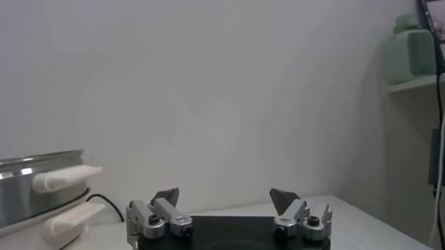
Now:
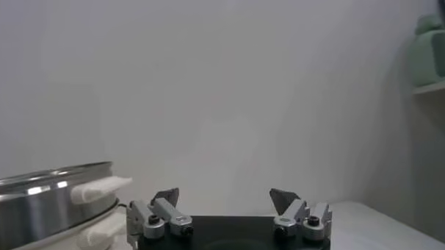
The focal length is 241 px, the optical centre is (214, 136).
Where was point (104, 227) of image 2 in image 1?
[70, 217]
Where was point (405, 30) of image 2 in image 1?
[384, 28]
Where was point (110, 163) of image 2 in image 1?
[81, 151]
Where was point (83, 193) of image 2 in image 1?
[46, 181]
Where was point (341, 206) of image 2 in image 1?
[316, 199]
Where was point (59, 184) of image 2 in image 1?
[23, 171]
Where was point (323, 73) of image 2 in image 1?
[304, 67]
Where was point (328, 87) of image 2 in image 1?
[309, 81]
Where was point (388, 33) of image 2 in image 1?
[368, 30]
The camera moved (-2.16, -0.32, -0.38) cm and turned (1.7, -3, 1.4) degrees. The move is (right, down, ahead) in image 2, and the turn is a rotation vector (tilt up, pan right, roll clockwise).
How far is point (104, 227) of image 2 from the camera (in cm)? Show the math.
Match in image 1: (70, 217)
Lens distortion: small
Corrected for the turn = (70, 217) rotated by (-1.7, 3, -1.4) degrees = (87, 226)
Shift in x = 87 − 104 = -17 px
Pixels from centre = 87 − 214 = -127 px
Depth = (focal length × move right − pixels from centre × move ahead) ÷ shift = (241 × (-2.16) − (-127) × (-0.38)) ÷ (-17) = (-520.56 − 48.26) ÷ (-17) = -568.82 ÷ (-17) = 33.5 cm
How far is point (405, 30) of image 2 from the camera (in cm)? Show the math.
Match in image 1: (384, 28)
Lens distortion: small
Corrected for the turn = (384, 28) rotated by (-1.7, 3, -1.4) degrees = (398, 28)
Shift in x = 398 − 405 = -7 px, too small to triangulate
Depth ≈ 67.1 cm
